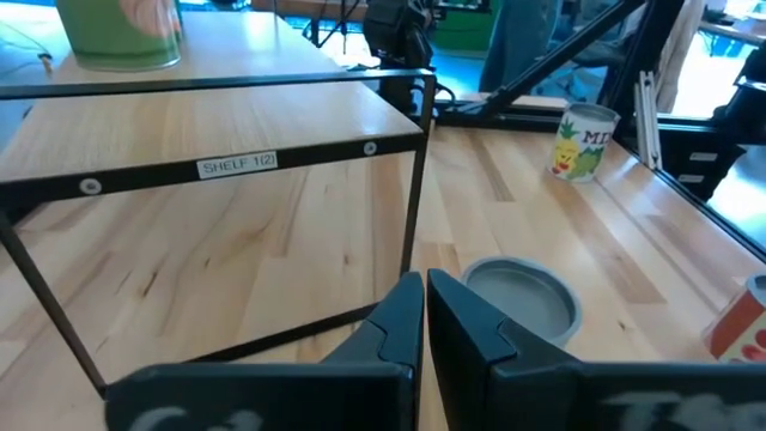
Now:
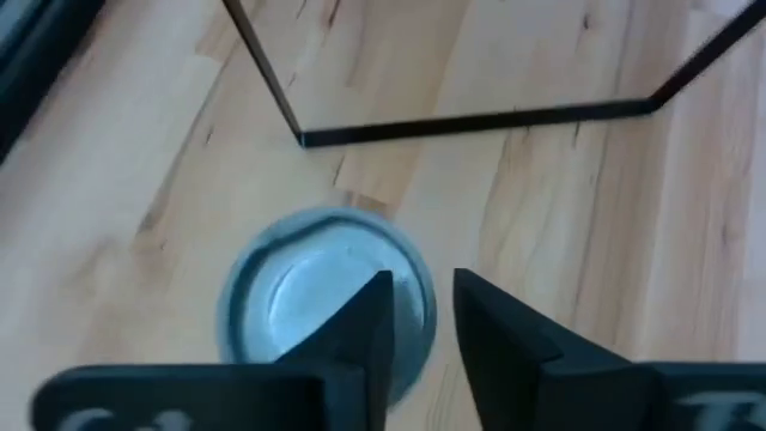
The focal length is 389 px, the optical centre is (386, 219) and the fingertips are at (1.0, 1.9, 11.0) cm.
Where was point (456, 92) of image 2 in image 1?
[256, 322]
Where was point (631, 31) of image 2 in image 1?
[377, 260]
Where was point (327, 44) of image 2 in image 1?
[140, 310]
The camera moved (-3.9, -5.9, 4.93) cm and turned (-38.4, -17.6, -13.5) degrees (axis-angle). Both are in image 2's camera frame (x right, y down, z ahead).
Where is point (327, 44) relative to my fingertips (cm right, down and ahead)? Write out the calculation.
Same point in image 1: (140, 310)
Lens distortion: small
Without the rotation = (140, 310) rotated by (38.4, 17.6, 13.5) degrees = (286, -6)
Parallax in y = -6 - 44 = -50 px
Pixels from centre = -6 - 219 = -225 px
Depth = (focal length * move down - pixels from centre * move ahead) / parallax = (389 * (-5.9) - (-225) * 4.93) / (-50) = (-2295.1 - (-1109.25)) / (-50) = -1185.85 / (-50) = 23.7 cm
Right of the camera = (x - centre x) * depth / focal length = (327 - 386) * 23.7 / 389 = -3.6 cm
Down from the camera = (y - centre y) * depth / focal length = (44 - 219) * 23.7 / 389 = -10.7 cm
From the fingertips = (right, down, depth) - fingertips = (-3.6, -10.7, 23.7) - (1.0, 1.9, 11.0) = (-4.6, -12.6, 12.7) cm
Would the fingertips close on that exact spot? no
